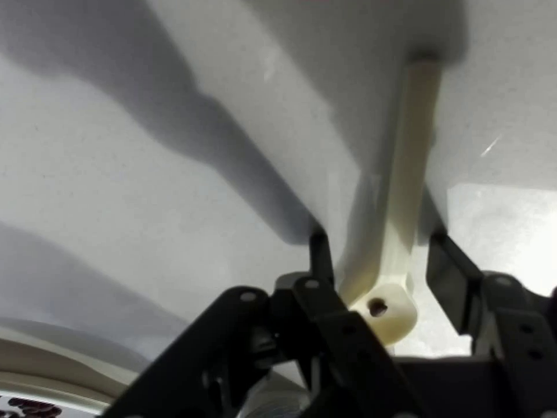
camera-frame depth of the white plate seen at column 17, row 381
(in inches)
Around 9.6 inches.
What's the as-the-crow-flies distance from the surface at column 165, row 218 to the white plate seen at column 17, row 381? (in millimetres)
Just about 162 millimetres.
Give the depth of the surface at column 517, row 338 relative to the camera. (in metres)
The surface at column 517, row 338 sits about 0.090 metres away.
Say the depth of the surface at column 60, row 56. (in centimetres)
It's roughly 11.6 centimetres from the lens.
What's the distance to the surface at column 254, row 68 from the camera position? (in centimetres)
About 11.6 centimetres from the camera.
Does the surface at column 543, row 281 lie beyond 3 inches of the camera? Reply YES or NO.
YES
